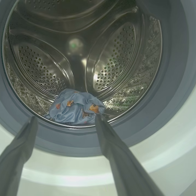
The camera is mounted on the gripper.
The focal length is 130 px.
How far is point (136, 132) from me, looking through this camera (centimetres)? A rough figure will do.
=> 26 centimetres
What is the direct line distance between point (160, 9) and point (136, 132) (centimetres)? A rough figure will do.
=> 20 centimetres
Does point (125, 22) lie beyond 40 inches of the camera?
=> no
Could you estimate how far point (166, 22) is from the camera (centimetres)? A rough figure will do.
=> 20 centimetres
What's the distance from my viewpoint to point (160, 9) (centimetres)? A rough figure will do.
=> 20 centimetres
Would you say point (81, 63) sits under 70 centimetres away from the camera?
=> yes
